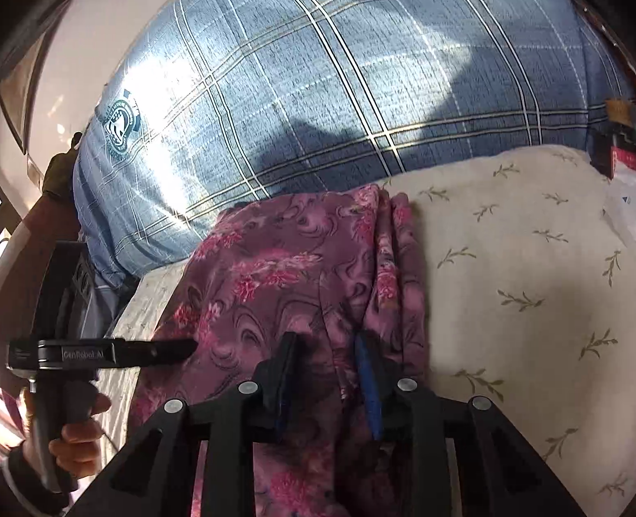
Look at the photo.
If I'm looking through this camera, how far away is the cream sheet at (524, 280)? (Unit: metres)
0.099 m.
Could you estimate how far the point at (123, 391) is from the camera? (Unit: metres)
0.231 m.
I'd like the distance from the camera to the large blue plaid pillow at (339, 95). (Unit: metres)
0.189 m.
